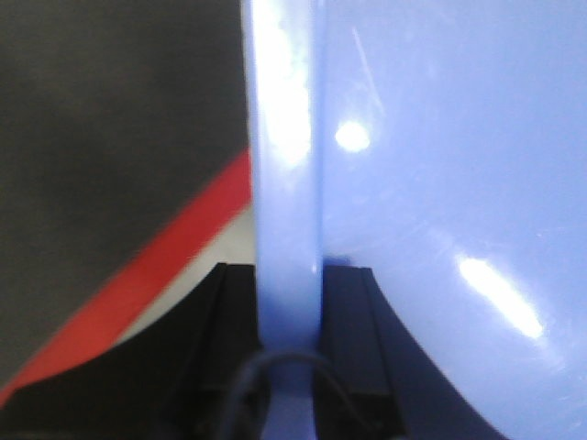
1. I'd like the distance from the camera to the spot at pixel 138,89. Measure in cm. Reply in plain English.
The spot at pixel 138,89 lies at roughly 30.2 cm from the camera.
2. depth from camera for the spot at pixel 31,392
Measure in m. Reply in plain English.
The distance between the lens and the spot at pixel 31,392 is 0.062 m.
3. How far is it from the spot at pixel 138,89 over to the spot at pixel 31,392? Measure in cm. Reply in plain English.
The spot at pixel 138,89 and the spot at pixel 31,392 sit about 26.8 cm from each other.
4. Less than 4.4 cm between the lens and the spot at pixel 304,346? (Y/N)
N
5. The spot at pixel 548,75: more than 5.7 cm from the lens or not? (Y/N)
Y
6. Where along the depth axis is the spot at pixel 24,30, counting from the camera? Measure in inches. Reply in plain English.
The camera sees the spot at pixel 24,30 at a depth of 11.9 in.
